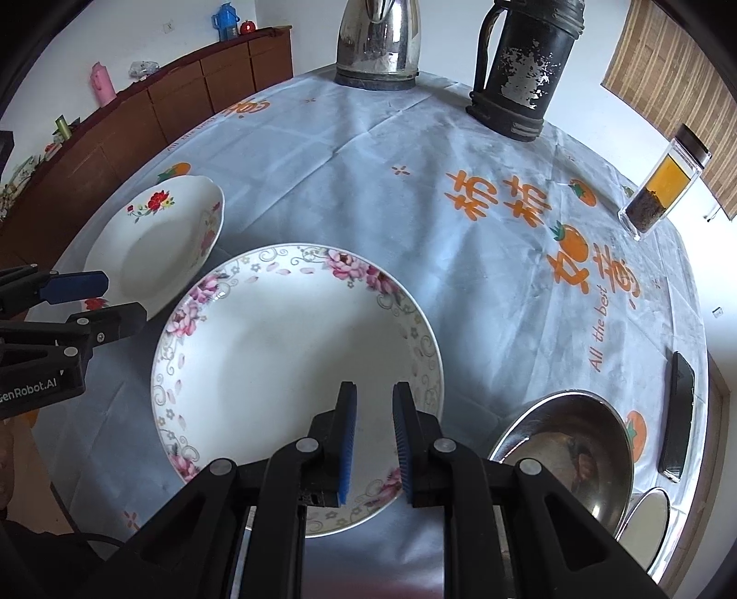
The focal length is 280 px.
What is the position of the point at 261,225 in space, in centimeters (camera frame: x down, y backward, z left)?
(-8.3, -23.3, 9.9)

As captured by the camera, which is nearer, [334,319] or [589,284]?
[334,319]

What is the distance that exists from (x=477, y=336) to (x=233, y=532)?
19.3 centimetres

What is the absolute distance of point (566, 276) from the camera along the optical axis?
23.3 centimetres

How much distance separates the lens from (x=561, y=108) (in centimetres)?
50.4

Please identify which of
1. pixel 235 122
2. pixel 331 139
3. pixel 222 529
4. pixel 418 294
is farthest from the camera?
pixel 235 122

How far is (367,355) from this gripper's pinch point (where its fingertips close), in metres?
0.052

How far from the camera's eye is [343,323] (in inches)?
7.34

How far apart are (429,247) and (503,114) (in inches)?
12.32

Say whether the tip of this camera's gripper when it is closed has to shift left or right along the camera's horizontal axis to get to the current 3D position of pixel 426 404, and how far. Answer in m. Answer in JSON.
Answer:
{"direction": "right", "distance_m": 0.028}

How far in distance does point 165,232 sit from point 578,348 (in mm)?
411

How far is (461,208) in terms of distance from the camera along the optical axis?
0.838 feet

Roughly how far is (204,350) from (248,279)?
5.8 cm

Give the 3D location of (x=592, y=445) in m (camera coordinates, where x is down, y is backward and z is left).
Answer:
(0.081, -0.124, -0.139)

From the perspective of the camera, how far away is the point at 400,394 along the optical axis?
10.0 centimetres

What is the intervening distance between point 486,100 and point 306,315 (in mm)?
434

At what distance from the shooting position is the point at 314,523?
0.116 metres

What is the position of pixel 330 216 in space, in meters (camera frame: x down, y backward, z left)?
(-0.089, -0.239, 0.036)

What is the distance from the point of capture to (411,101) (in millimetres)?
374

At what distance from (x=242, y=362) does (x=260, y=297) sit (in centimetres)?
4.7

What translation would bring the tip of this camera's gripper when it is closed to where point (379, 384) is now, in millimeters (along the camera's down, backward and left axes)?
(5, -41, -4)

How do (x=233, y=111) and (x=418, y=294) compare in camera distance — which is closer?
(x=418, y=294)

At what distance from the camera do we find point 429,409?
140 millimetres

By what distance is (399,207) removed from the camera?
249 mm

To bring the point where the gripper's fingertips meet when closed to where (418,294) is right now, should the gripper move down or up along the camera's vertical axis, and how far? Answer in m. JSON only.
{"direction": "up", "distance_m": 0.053}

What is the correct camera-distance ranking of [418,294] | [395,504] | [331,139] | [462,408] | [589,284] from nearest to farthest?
[395,504] < [462,408] < [418,294] < [589,284] < [331,139]

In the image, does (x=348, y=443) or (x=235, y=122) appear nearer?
(x=348, y=443)
